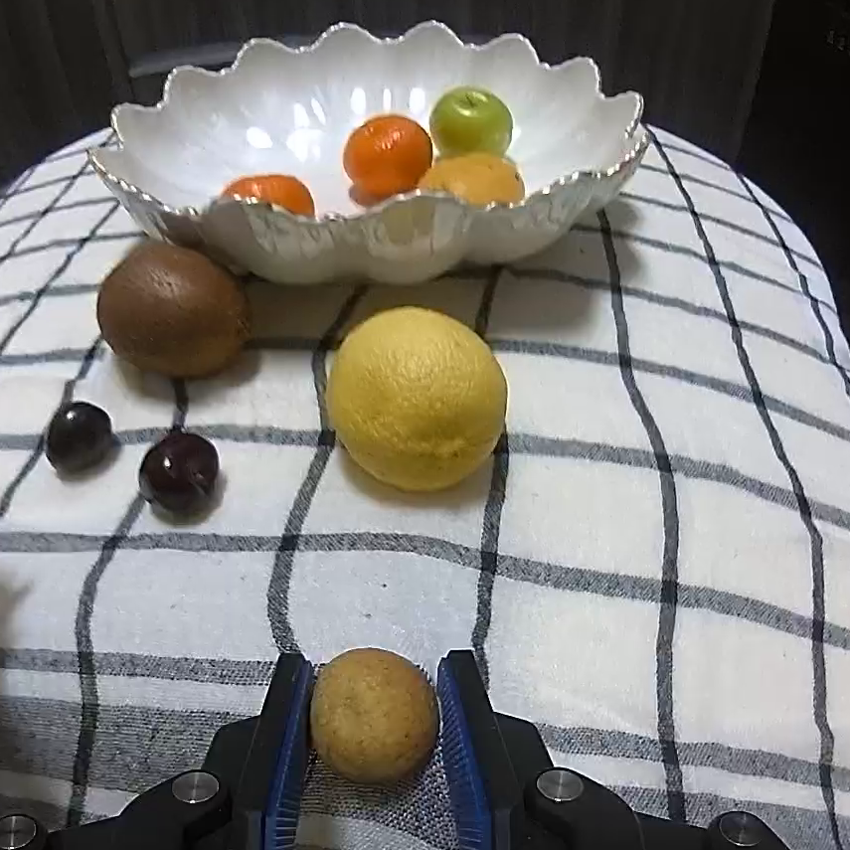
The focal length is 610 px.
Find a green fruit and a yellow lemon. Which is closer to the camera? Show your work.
Green fruit: at (471, 118), depth ~ 28.0 cm
Yellow lemon: at (416, 397), depth ~ 16.6 cm
Comparison: 16.6 < 28.0
Answer: yellow lemon
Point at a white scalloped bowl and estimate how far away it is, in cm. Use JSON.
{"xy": [283, 109], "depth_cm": 34.4}
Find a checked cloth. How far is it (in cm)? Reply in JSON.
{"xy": [698, 563], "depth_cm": 18.4}
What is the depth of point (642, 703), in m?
0.16
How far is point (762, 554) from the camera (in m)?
0.18
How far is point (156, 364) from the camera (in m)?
0.22
